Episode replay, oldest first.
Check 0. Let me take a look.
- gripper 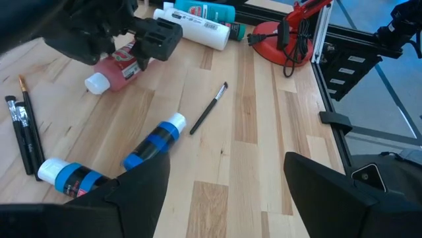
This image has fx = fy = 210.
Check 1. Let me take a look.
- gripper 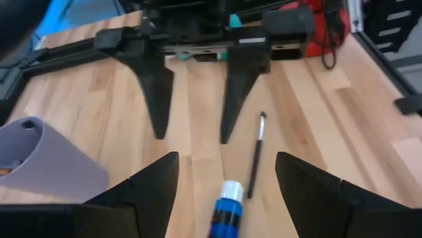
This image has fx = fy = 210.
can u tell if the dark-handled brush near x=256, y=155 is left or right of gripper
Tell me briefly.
From what I can see, right.
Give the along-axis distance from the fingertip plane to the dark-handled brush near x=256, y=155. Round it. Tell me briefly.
Roughly 16 cm ahead of the tips.
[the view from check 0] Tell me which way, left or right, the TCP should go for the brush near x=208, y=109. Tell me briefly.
Left, as far as I can tell.
